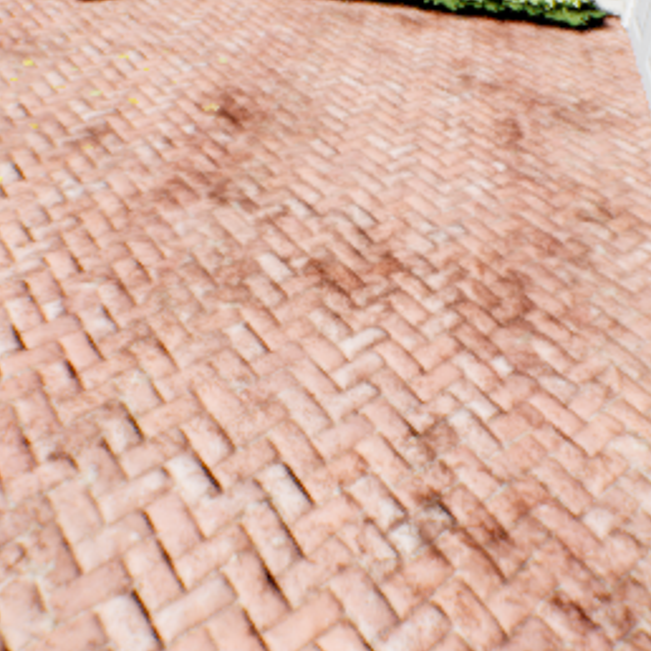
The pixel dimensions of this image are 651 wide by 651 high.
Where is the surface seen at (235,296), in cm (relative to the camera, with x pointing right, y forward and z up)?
(-54, 512, 21)

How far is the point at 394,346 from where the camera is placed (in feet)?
15.7

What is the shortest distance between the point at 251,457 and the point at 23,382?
1327 millimetres

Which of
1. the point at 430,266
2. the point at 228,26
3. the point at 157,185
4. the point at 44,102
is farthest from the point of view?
the point at 228,26

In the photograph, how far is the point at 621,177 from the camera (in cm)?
648

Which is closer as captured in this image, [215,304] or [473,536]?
[473,536]

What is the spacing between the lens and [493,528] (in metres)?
3.84

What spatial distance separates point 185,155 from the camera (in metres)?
6.52

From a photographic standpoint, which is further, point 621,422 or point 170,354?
point 170,354

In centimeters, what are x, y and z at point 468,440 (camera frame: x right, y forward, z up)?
(75, 424, -57)

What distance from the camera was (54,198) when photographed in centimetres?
595

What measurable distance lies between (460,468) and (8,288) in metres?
2.93

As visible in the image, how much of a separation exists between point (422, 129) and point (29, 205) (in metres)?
3.30

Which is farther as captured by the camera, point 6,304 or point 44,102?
point 44,102

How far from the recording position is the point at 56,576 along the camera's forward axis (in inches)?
144

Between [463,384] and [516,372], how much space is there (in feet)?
1.12

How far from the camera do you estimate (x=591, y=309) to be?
5.10 meters

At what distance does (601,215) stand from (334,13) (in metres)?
4.95

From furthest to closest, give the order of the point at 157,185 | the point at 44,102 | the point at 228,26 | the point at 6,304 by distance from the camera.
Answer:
the point at 228,26 > the point at 44,102 > the point at 157,185 > the point at 6,304

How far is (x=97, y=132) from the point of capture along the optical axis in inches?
267

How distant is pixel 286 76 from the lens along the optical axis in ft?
25.7

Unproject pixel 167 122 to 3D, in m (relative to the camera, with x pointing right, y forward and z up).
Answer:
(-1.34, 6.96, 1.79)

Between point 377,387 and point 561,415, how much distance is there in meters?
1.01
